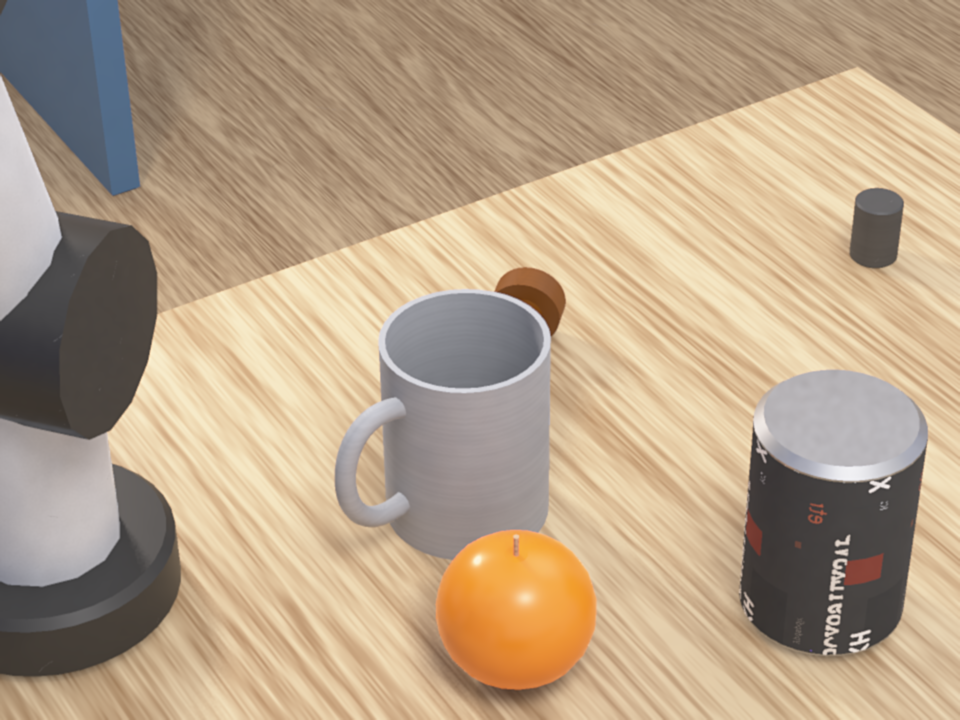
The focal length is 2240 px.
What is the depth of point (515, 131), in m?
2.74
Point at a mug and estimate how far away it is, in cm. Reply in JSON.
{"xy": [456, 435], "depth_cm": 100.0}
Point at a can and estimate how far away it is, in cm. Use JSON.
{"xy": [831, 511], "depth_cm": 93.8}
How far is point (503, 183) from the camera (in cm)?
265.0
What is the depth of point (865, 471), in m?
0.93
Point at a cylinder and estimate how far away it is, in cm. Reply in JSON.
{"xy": [876, 227], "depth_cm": 121.3}
